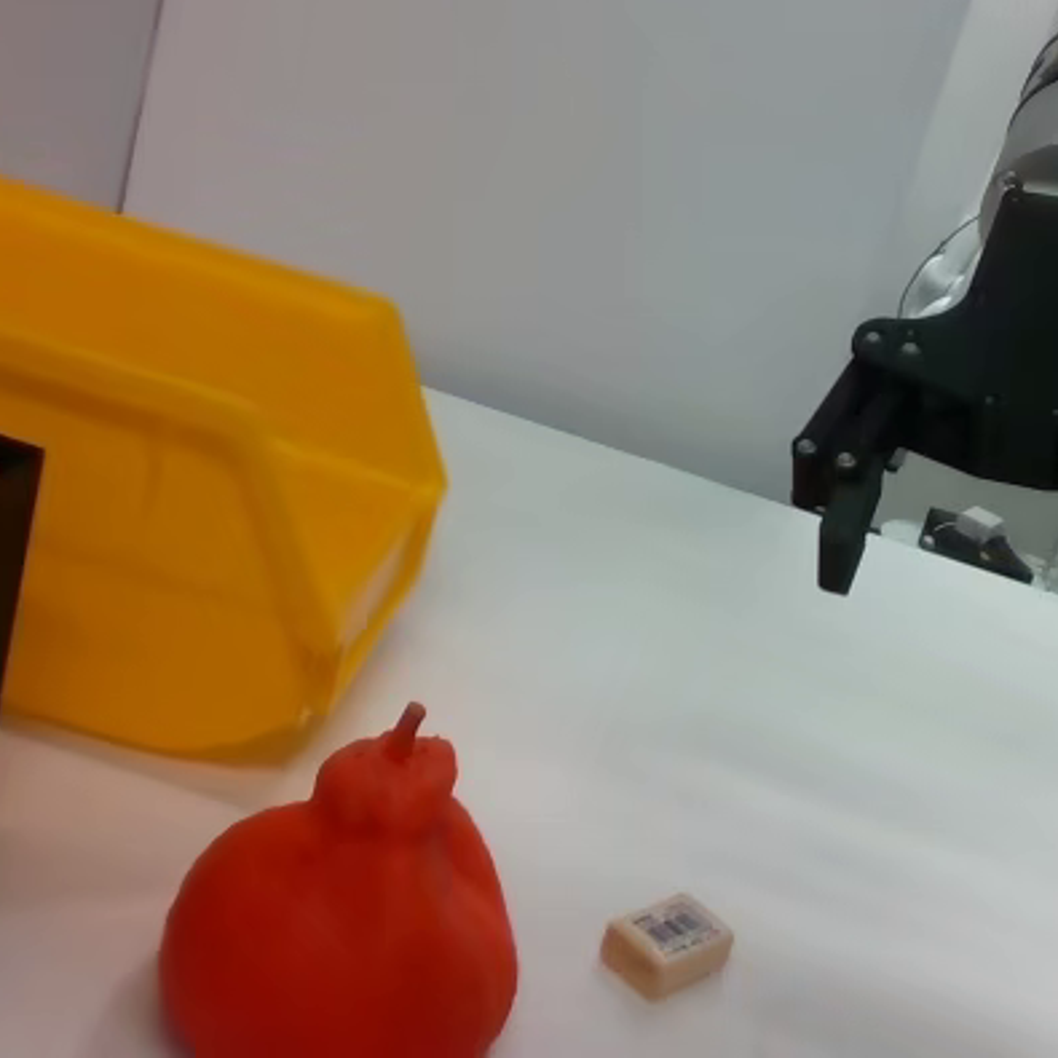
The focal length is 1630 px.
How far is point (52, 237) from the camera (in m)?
0.558
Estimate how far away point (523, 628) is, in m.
0.631
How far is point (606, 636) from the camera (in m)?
0.645
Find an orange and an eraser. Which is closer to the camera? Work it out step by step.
Orange: pixel (349, 928), depth ≈ 35.7 cm
Eraser: pixel (670, 941), depth ≈ 45.0 cm
Comparison: 35.7 < 45.0
Closer to the camera: orange
